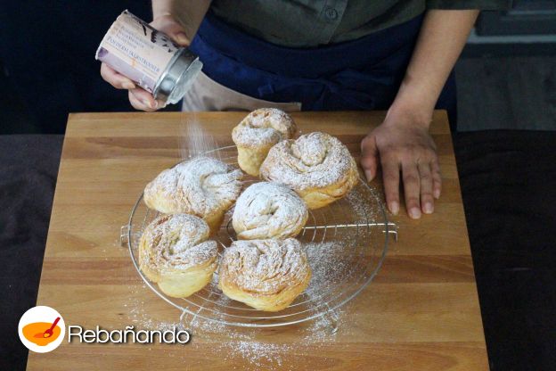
Query: Distance from the sugar shaker lid @ (177, 77) to the powdered sugar dusted pastry @ (195, 190) (cm)?
Result: 13.1
Query: In this picture, how far from the camera is the sugar shaker lid @ (177, 77) (cm)?
Result: 104.4
Query: How far does the powdered sugar dusted pastry @ (195, 190) lie from the point of view of this shot (cm)?
Result: 107.7
